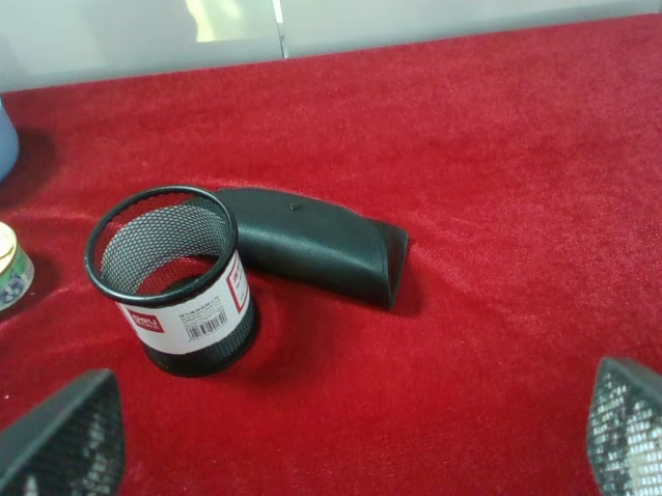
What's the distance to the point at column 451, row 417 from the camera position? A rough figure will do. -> It's roughly 390 mm from the lens.
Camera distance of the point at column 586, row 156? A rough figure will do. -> Depth: 525 mm.
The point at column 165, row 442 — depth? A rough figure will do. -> 394 mm, roughly.
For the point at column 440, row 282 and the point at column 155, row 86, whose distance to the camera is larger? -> The point at column 155, row 86 is farther.
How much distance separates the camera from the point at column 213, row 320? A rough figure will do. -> Maybe 386 mm.
